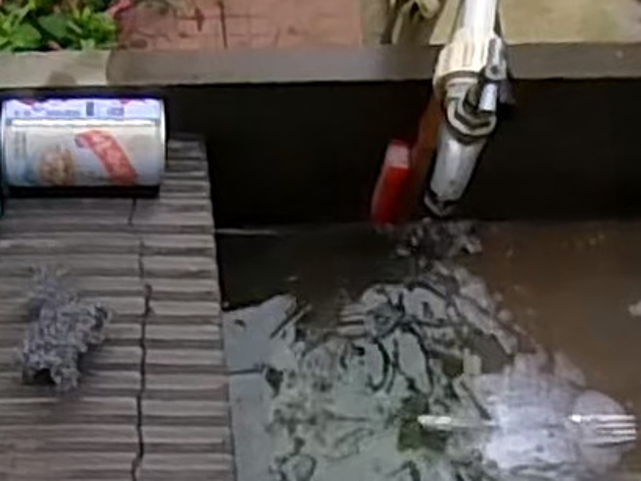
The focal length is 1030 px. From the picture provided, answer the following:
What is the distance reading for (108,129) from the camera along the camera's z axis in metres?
0.744

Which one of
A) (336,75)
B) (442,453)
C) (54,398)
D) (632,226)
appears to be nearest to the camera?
(54,398)

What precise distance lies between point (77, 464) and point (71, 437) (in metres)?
0.019

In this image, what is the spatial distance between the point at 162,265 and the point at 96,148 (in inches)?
3.96

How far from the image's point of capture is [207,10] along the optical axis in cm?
194.1

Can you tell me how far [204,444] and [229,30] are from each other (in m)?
1.367

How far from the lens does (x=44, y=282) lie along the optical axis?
2.317ft

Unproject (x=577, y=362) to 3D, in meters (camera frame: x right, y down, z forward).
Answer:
(0.226, 0.110, 0.985)

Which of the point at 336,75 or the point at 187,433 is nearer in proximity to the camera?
the point at 187,433

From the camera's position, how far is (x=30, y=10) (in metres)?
0.965

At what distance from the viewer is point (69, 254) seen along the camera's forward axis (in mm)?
756

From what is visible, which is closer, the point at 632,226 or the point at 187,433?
the point at 187,433

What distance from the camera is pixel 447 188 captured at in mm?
611

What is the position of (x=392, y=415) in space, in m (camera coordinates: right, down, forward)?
(0.060, 0.153, 0.926)

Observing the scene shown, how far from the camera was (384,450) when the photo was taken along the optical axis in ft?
2.975

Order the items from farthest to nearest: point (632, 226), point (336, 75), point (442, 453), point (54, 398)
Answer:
1. point (632, 226)
2. point (442, 453)
3. point (336, 75)
4. point (54, 398)

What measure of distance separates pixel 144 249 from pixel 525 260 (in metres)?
0.402

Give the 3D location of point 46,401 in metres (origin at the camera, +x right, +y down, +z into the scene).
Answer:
(-0.187, 0.110, 0.686)

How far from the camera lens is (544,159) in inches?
40.48

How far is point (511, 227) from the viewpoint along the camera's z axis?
1.031 m

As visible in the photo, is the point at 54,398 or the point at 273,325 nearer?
the point at 54,398

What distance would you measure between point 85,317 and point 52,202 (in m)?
0.138

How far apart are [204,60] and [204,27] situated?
3.820 feet
